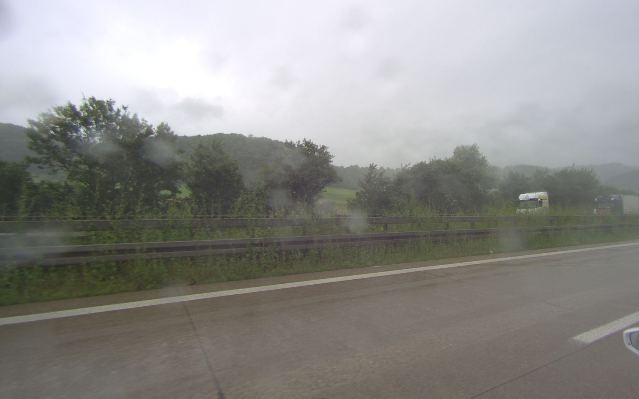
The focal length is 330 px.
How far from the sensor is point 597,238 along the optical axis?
1474 centimetres

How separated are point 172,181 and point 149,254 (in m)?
24.2

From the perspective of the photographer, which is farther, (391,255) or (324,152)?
(324,152)

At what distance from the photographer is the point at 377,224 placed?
963cm

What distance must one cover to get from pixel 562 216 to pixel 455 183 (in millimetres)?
32187

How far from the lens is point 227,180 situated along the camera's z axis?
30.9 meters

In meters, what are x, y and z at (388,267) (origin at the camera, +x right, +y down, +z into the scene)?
(1.51, 1.43, 7.42)

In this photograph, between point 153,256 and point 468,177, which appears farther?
point 468,177

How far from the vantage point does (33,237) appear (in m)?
5.77

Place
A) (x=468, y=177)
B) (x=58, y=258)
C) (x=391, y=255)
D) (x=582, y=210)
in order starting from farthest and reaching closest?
(x=468, y=177) → (x=582, y=210) → (x=391, y=255) → (x=58, y=258)

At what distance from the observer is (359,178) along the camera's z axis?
42.2 metres

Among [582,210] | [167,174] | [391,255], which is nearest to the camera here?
[391,255]

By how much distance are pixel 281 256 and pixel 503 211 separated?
9960 mm

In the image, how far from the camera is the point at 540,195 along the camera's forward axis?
126ft

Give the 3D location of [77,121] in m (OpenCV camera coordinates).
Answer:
(-16.99, -5.39, 22.74)

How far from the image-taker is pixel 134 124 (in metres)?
26.9

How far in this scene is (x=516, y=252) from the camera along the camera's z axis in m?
10.1

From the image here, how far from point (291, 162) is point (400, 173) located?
60.2 ft

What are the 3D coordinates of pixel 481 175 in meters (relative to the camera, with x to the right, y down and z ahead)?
(25.28, -4.00, 52.00)

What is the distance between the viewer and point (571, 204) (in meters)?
16.2

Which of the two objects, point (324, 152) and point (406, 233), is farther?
point (324, 152)

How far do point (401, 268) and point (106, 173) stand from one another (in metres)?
27.8

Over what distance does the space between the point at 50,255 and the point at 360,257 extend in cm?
610
